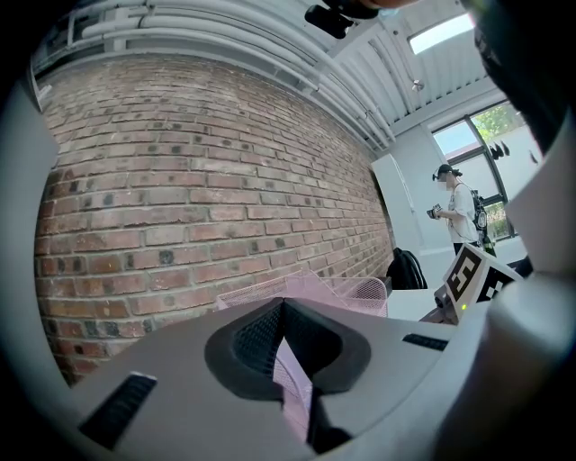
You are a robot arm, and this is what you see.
Input: Is the distance from the camera to the surface at (339, 171) smaller than the distance from the camera to the surface at (274, 236)?
Output: no
Input: Is the distance from the camera to the surface at (247, 347) smaller than the distance from the camera to the surface at (290, 108)?
Output: yes
Input: which one closer to camera, the surface at (346, 340) or the surface at (263, 294)?
Output: Between the surface at (346, 340) and the surface at (263, 294), the one closer to the camera is the surface at (346, 340).
Input: distance camera the surface at (381, 185)
I need it in m.
Output: The distance between the lens and the surface at (381, 185) is 1.330 m.
